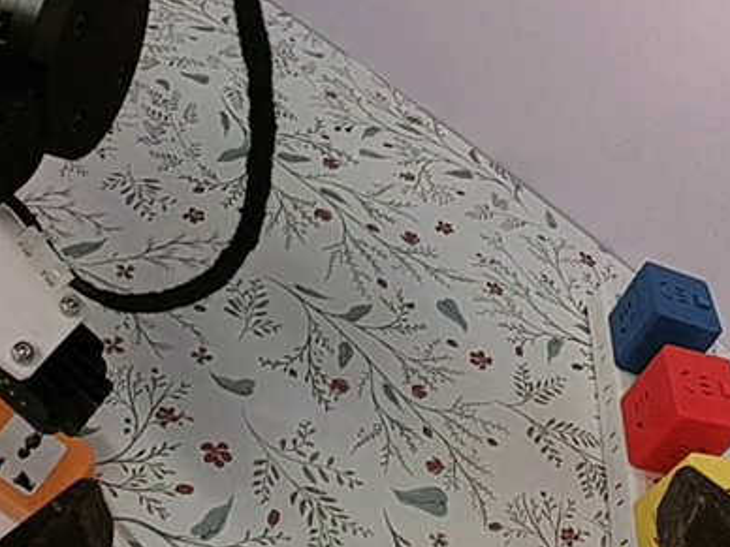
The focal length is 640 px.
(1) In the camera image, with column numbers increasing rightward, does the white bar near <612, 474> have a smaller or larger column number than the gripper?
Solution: Larger.
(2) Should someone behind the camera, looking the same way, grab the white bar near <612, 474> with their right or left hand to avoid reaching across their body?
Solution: Right.
